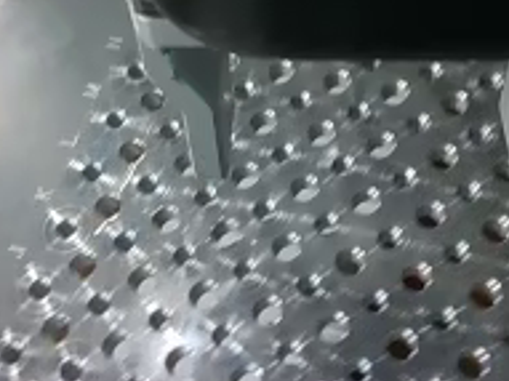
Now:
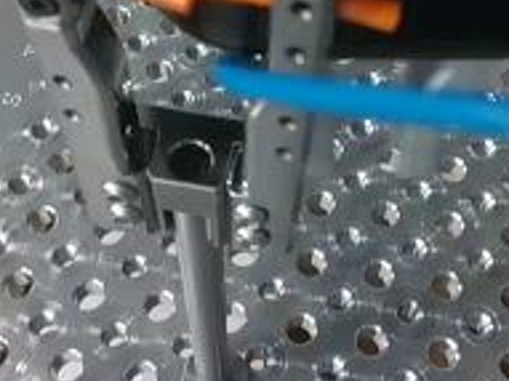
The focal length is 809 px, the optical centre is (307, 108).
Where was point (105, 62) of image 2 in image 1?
on the gripper
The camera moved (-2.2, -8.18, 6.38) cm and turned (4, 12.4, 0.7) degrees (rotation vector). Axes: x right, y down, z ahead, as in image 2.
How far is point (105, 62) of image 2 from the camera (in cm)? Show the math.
Same point in image 1: it moves with the camera, so can't triangulate
Depth ≈ 9.1 cm
